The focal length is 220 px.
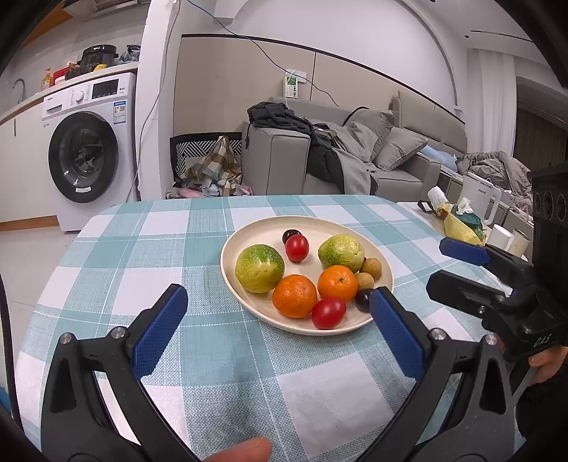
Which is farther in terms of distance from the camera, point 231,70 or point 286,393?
point 231,70

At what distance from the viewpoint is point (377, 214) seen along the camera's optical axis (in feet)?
1.427

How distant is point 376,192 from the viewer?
45.91 inches

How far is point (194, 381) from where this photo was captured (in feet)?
0.412

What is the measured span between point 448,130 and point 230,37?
2.702 meters

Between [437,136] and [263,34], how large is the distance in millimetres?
2194

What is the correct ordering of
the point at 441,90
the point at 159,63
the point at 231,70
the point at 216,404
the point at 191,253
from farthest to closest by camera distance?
the point at 441,90 > the point at 231,70 > the point at 159,63 > the point at 191,253 > the point at 216,404

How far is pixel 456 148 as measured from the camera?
2174 mm

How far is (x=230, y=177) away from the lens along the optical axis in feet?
4.658

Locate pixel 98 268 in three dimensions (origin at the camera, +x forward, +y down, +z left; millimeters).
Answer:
(203, 59, 228)

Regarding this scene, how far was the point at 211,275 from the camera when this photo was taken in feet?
0.770

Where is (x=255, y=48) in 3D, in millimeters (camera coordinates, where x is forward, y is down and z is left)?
(1199, -1250, 163)

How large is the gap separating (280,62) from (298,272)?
1625 millimetres

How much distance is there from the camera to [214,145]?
1.438m

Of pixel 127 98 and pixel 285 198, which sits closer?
pixel 285 198

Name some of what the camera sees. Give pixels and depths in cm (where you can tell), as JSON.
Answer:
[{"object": "yellow bag", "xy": [459, 228], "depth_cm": 49.5}, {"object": "cream plate", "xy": [248, 299]}, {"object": "grey sofa", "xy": [397, 183], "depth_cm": 119.4}, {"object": "kettle", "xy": [479, 196]}, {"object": "round table", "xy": [142, 248], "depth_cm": 25.4}, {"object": "washing machine", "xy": [85, 156]}]

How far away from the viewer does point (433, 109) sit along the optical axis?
179.6 cm

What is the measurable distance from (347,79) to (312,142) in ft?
3.504
